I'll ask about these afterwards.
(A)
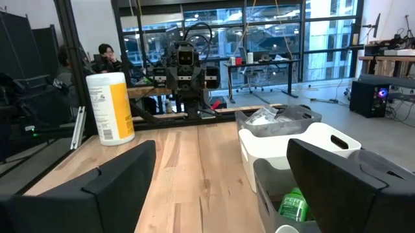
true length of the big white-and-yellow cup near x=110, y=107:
0.22 m.
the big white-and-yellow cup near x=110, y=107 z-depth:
0.62 m.
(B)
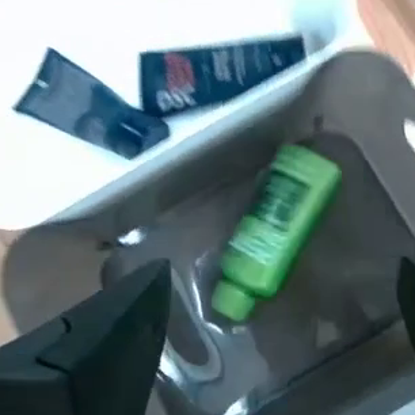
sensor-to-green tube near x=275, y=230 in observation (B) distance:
0.24 m.
